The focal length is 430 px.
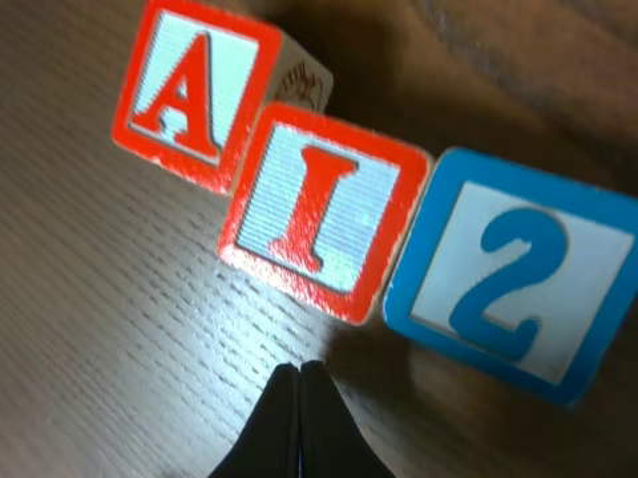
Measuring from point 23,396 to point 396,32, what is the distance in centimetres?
16.2

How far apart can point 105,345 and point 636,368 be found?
0.437 feet

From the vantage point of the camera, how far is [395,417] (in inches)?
3.99

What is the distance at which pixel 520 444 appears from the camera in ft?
0.306

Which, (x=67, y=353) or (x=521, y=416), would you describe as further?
(x=67, y=353)

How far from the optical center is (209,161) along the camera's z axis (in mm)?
76

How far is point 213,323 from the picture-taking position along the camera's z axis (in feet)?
0.376

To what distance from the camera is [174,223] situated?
0.116m

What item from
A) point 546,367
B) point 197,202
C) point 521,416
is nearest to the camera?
point 546,367

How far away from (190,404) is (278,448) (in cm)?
6.7

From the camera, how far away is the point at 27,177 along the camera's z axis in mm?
132

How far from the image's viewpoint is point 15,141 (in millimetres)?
132

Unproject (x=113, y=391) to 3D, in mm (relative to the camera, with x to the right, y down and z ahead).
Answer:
(-63, 47, 129)

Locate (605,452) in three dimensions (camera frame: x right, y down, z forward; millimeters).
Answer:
(57, 42, 88)

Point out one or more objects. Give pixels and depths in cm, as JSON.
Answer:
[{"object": "counter", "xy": [31, 331], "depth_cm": 13.8}, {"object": "block", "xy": [196, 92], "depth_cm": 7.6}]

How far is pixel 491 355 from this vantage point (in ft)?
0.210

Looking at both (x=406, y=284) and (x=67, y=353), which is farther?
(x=67, y=353)

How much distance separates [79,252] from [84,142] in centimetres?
3.4
